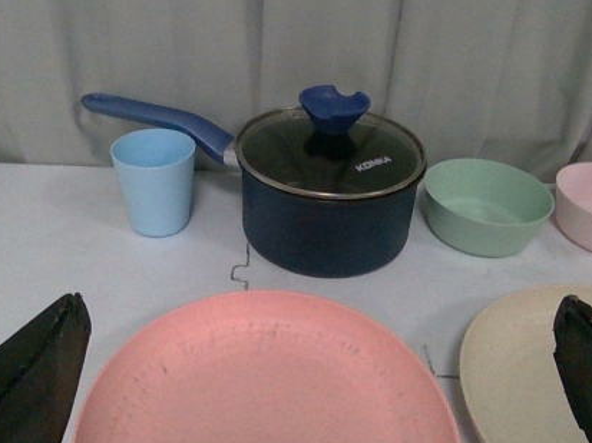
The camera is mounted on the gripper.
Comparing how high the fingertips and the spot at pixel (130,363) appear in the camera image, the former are higher.
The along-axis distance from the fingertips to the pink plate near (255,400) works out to 18.3 centimeters.
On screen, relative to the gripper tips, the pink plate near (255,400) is lower.
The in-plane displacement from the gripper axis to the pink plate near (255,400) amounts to 1.0 centimeters left and 25.5 centimeters down.
